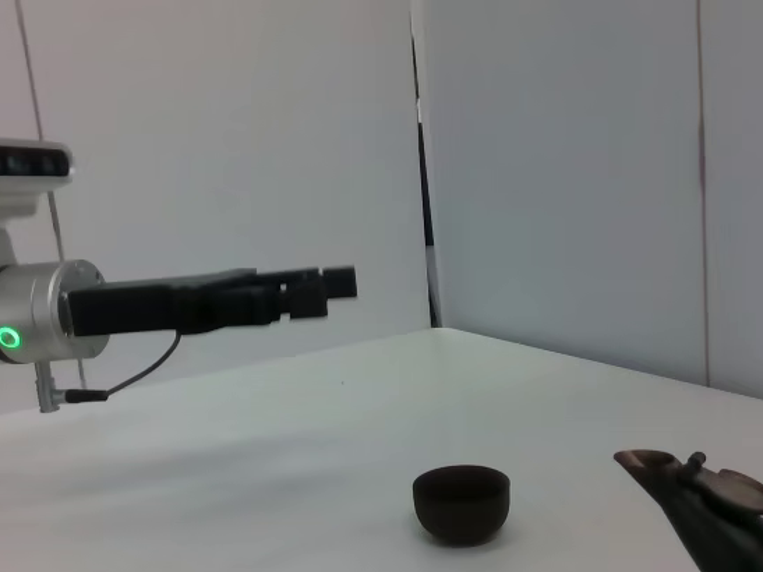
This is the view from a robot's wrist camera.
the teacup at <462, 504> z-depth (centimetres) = 42.7
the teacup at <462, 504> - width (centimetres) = 4.8
